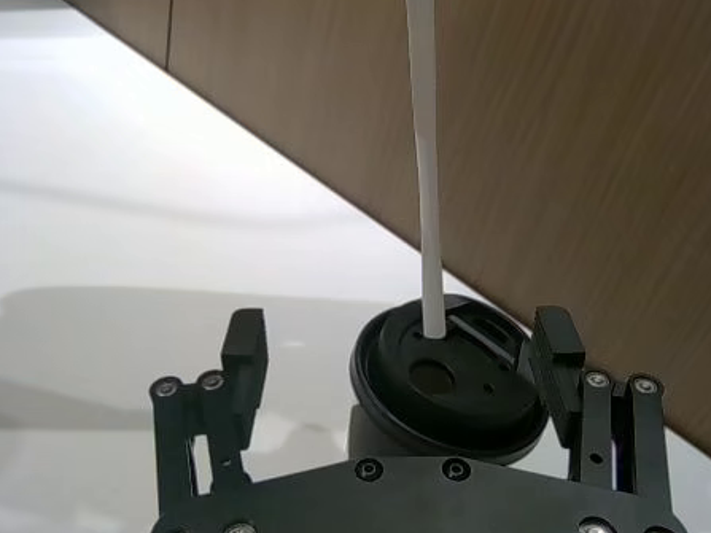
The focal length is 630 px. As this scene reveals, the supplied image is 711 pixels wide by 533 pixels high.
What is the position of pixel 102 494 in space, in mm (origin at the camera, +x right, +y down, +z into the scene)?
(-122, 110, 306)

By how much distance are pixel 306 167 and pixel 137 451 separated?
0.336 m

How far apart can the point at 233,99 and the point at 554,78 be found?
35.6 cm

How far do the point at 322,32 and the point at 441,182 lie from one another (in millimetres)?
171

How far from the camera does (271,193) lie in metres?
0.554

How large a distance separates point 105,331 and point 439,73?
0.972 ft

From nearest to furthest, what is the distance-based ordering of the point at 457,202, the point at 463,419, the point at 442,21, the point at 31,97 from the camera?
the point at 463,419 → the point at 442,21 → the point at 457,202 → the point at 31,97

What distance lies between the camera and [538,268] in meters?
0.458

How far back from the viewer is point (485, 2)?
423mm

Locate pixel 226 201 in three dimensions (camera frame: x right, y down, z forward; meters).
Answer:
(-0.109, -0.055, 0.528)

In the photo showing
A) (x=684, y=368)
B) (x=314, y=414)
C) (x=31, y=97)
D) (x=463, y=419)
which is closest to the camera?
(x=463, y=419)

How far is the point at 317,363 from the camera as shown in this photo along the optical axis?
0.405 metres

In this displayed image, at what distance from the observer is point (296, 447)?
13.80 inches

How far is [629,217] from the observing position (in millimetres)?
401

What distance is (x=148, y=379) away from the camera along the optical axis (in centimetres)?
36.6

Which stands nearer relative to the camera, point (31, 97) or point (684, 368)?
point (684, 368)

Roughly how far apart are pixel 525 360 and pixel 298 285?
0.732ft

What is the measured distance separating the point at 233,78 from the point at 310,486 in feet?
1.885

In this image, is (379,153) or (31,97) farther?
(31,97)

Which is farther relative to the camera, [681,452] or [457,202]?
[457,202]

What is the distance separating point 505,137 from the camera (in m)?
0.445

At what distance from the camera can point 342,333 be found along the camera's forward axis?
0.431 meters

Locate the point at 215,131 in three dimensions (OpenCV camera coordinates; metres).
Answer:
(-0.141, -0.136, 0.626)
